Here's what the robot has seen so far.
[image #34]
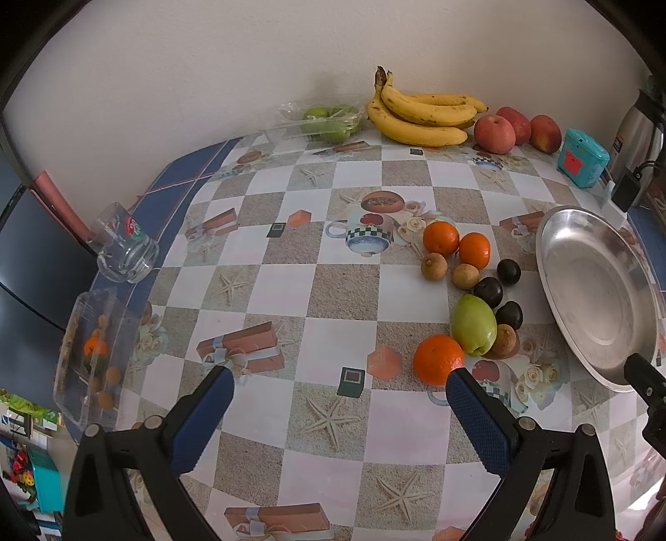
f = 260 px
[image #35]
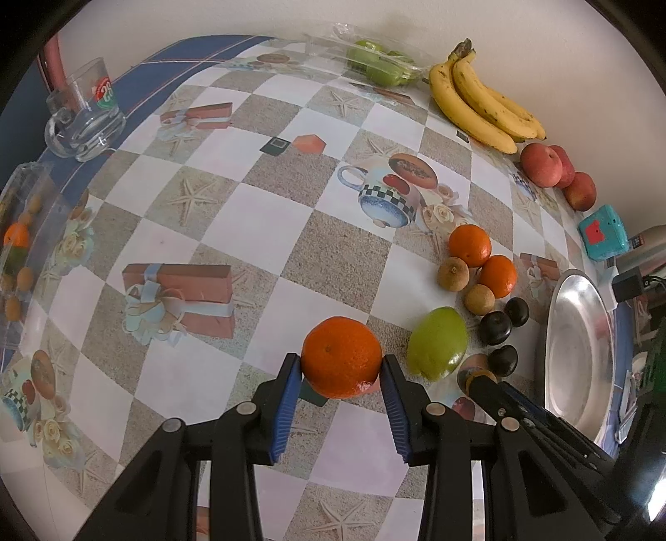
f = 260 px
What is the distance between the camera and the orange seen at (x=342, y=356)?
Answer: approx. 10.7 centimeters
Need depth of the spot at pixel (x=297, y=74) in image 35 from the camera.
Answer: approx. 23.9 centimeters
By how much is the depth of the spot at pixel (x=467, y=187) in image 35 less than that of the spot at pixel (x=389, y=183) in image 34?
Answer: 7.5 centimeters
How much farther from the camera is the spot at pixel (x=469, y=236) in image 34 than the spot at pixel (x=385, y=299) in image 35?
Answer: 3.6 centimeters
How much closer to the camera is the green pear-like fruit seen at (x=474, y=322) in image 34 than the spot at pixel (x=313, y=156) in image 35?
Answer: 2.9 centimeters
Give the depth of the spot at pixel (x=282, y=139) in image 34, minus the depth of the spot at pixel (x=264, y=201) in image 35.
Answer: 22.7 centimeters
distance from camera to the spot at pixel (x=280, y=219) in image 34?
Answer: approx. 30.9 centimeters
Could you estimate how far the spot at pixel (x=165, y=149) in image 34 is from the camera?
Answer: approx. 50.8 centimeters
